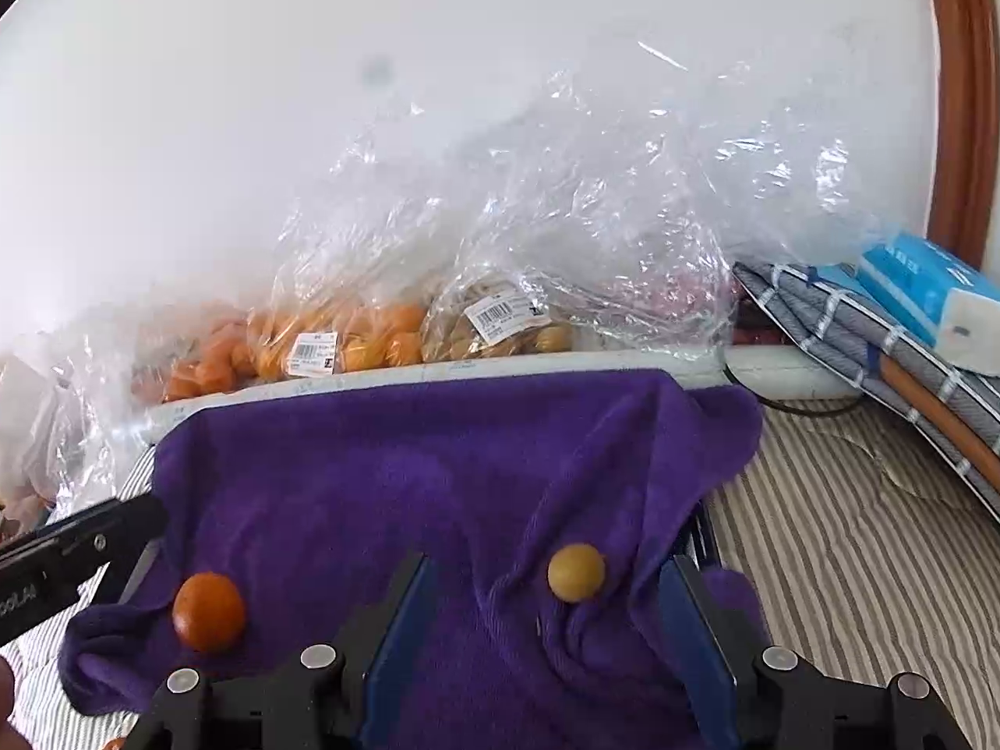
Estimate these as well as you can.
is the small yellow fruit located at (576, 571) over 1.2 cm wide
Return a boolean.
True
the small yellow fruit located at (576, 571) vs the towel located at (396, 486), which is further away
The towel
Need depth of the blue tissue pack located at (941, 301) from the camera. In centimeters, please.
22.5 cm
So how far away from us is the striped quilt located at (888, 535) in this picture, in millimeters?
203 mm
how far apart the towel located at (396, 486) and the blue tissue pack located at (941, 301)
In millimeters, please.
363 mm
